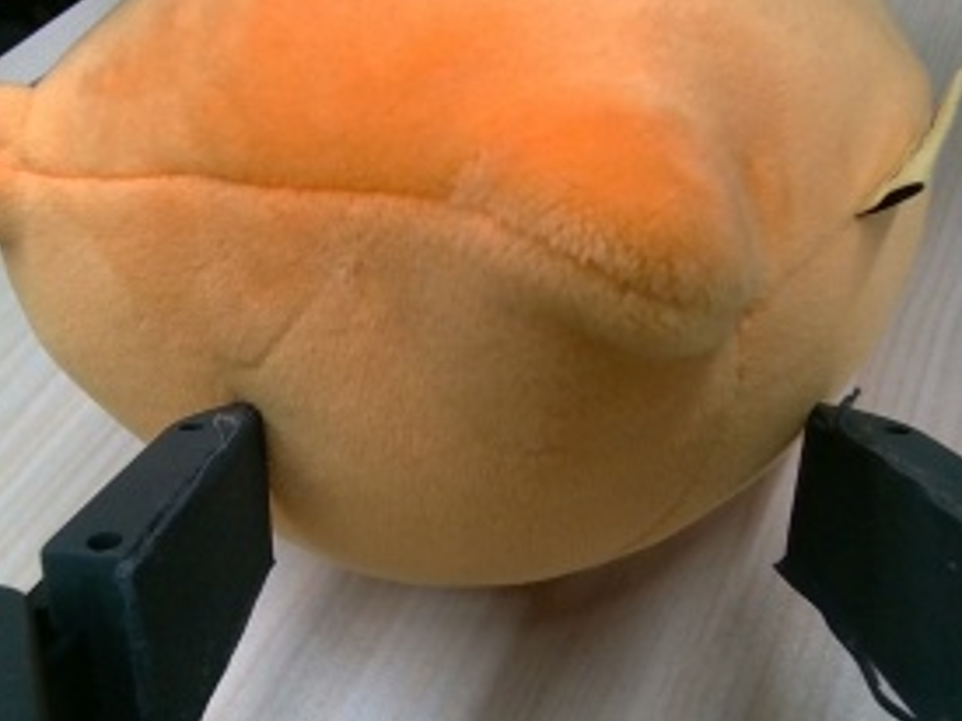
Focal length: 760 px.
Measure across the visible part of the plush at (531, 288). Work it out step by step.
Real span ≈ 11.6 cm
Edges: (15, 288), (900, 288)
Apparent span = 900 - 15 = 885 px
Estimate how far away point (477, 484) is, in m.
0.088
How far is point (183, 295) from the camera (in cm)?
9.2
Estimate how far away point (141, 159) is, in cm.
9.1
